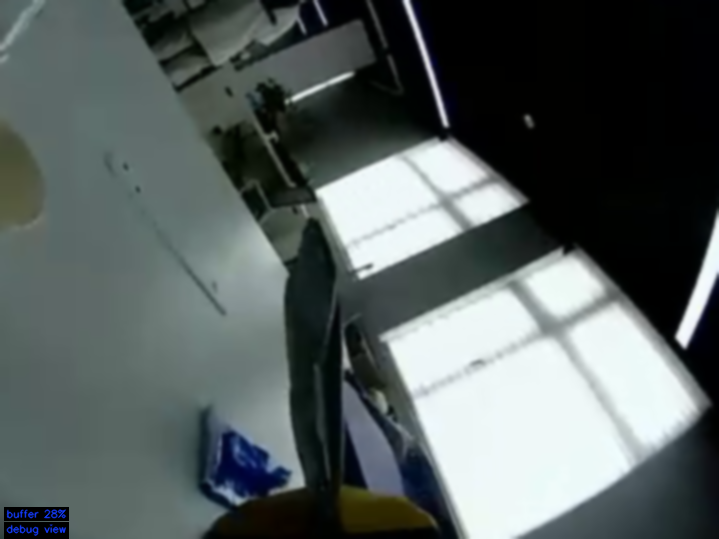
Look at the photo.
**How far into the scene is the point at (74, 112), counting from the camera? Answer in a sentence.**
The depth of the point at (74, 112) is 0.38 metres.

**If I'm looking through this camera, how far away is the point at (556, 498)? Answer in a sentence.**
From the viewpoint of this photo, the point at (556, 498) is 1.96 metres away.

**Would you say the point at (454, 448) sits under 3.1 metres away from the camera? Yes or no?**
Yes

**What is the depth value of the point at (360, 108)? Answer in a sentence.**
Relative to the camera, the point at (360, 108) sits at a depth of 5.91 metres.

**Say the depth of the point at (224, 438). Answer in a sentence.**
Along the camera's viewing axis, the point at (224, 438) is 0.36 metres out.

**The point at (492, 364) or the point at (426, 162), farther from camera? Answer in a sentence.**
Of the two, the point at (492, 364) and the point at (426, 162), the farther is the point at (426, 162).

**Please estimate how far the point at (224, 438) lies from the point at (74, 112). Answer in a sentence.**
The real-world distance between the point at (224, 438) and the point at (74, 112) is approximately 0.40 metres.

